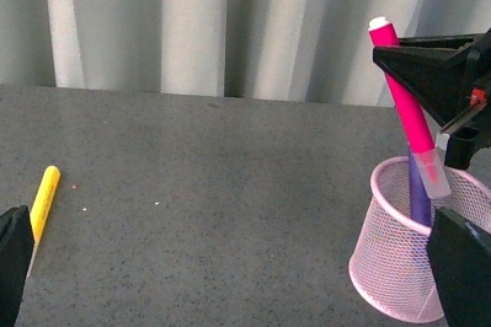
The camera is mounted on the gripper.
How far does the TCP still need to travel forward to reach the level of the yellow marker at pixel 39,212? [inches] About 10.5in.
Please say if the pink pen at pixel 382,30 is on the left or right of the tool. Right.
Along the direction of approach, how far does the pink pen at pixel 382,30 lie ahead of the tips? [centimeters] About 20.0cm.
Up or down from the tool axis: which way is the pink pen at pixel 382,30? Down.
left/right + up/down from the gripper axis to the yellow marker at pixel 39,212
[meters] Left 0.135m, down 0.221m.
